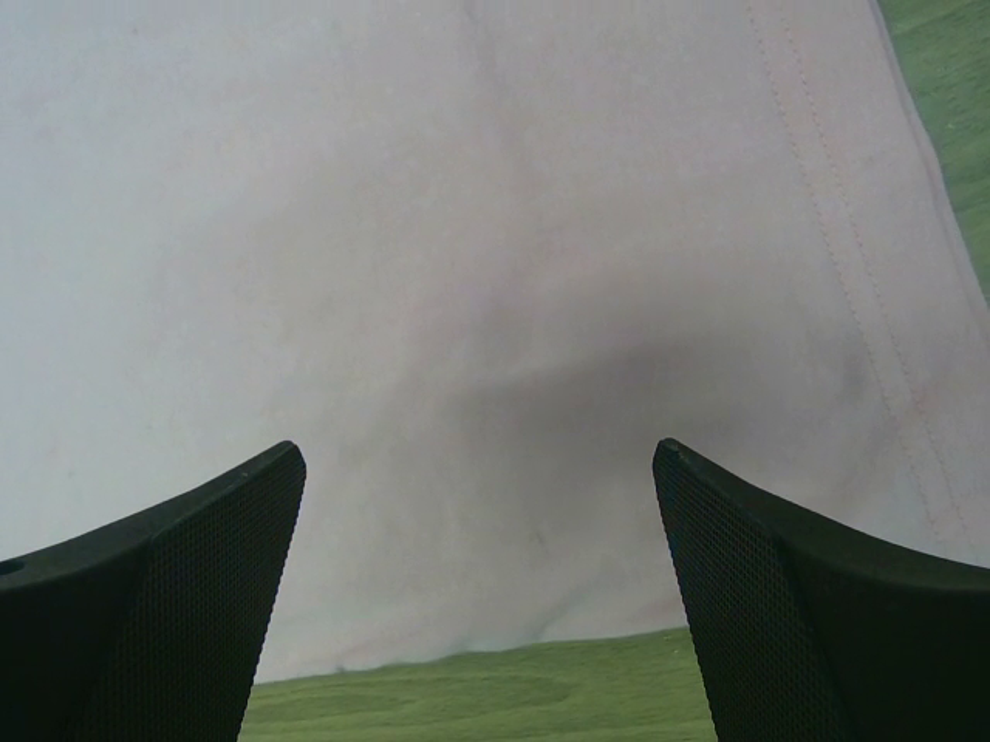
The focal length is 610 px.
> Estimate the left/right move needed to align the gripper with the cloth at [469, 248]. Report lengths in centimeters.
left: 0.3
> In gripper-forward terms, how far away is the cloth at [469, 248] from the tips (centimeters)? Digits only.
7.1
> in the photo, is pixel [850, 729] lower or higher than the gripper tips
lower
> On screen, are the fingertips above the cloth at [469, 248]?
no
